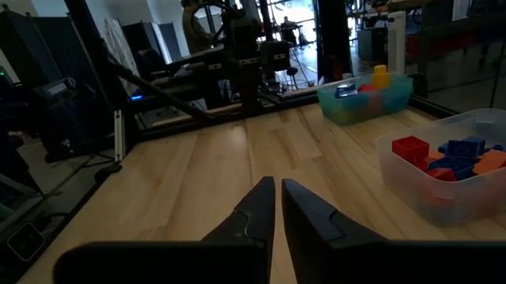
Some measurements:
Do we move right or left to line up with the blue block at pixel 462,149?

Going by the photo, right.

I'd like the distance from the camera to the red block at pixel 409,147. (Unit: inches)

Approximately 13.8 in.

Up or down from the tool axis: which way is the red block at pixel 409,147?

In the gripper frame, the vertical direction toward the red block at pixel 409,147 is down.

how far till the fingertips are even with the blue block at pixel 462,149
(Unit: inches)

Close to 8.0 in.

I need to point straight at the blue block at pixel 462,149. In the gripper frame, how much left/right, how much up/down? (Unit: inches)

Move the gripper 9.8 in to the right and 2.5 in down.

